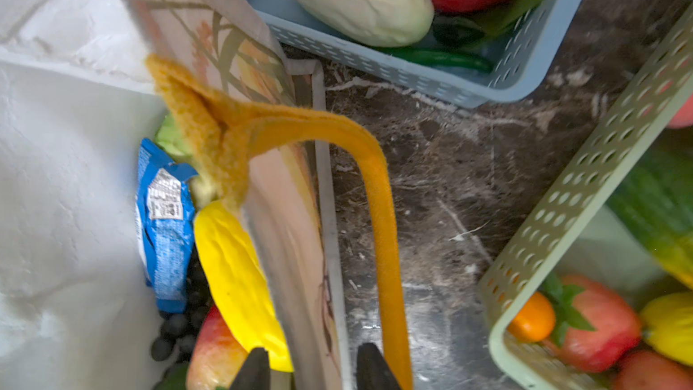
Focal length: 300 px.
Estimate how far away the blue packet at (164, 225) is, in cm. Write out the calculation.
Actual size: about 12.7 cm
Endpoints: (161, 310), (168, 155)
Apparent size = sqrt((168 - 161)^2 + (310 - 155)^2) = 155 px
Distance from the camera = focal length * actual size / apparent size = 300 * 12.7 / 155 = 24.6 cm
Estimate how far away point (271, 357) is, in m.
0.184
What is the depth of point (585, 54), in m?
0.230
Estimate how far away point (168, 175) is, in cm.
22.4
